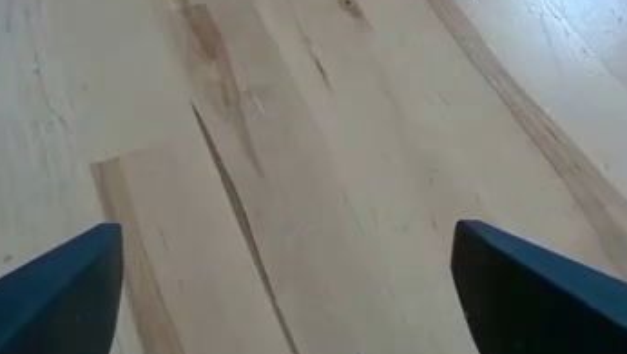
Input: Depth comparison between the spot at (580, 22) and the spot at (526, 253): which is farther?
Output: spot at (580, 22)
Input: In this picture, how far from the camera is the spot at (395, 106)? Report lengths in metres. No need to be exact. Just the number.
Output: 0.24
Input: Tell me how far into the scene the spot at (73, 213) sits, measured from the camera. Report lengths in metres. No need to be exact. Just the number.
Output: 0.20
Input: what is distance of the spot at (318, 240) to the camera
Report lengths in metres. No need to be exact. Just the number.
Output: 0.21
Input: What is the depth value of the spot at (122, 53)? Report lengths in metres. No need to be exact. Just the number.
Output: 0.24
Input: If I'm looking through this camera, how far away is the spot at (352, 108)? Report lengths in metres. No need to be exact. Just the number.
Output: 0.24
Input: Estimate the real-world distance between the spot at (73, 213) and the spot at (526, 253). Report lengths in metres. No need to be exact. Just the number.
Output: 0.16
